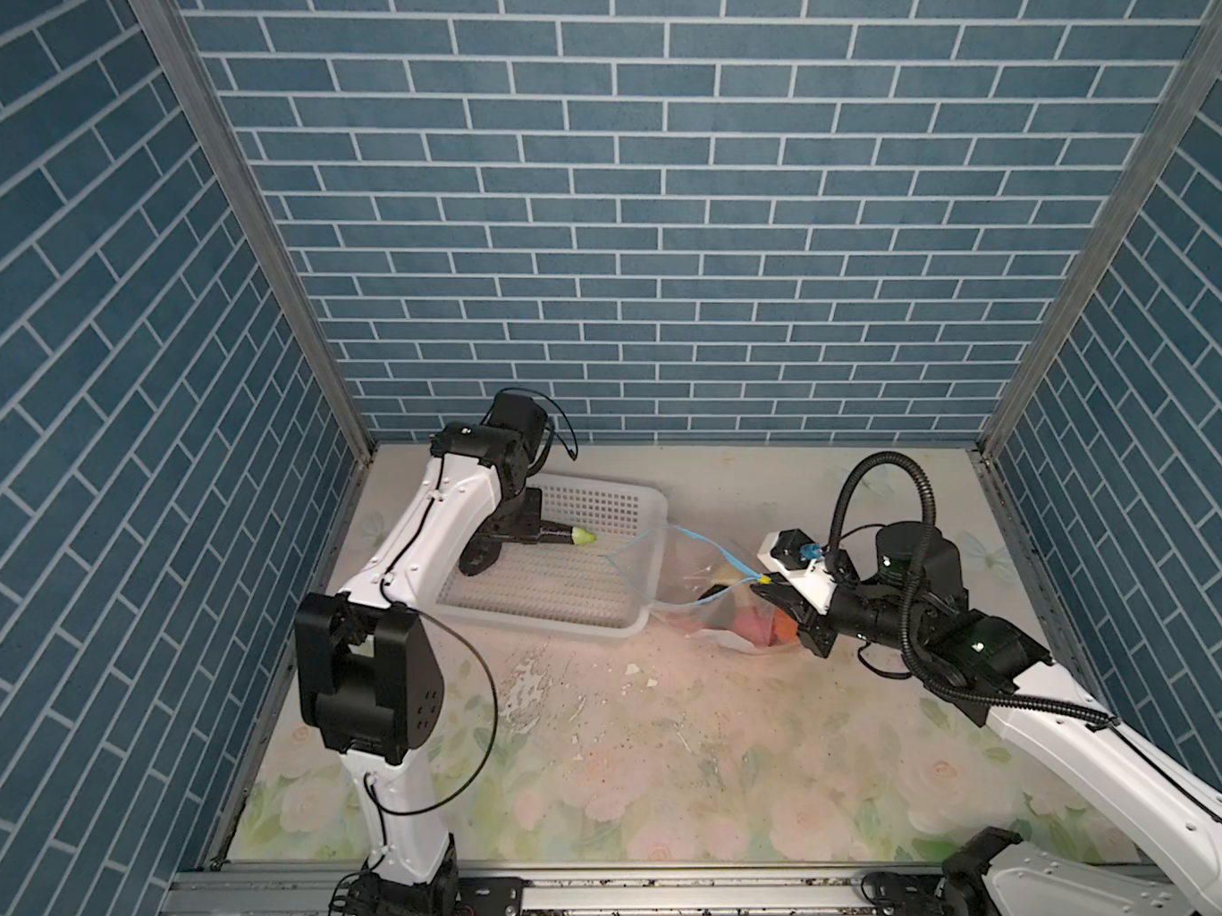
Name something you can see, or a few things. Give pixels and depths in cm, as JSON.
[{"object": "clear zip bag blue zipper", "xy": [689, 584], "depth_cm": 98.5}, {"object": "dark toy eggplant green stem", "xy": [547, 532], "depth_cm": 106.0}, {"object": "pink toy fruit", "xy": [758, 623], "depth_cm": 79.3}, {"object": "black corrugated cable hose", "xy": [1061, 708], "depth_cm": 50.4}, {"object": "white plastic perforated basket", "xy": [585, 590], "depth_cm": 54.5}]
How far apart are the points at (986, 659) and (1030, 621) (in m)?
0.570
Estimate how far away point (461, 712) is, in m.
0.909
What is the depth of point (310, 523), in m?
1.087
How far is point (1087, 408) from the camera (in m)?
1.007
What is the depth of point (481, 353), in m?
1.113
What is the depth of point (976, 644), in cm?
55.4
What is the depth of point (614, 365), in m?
1.125
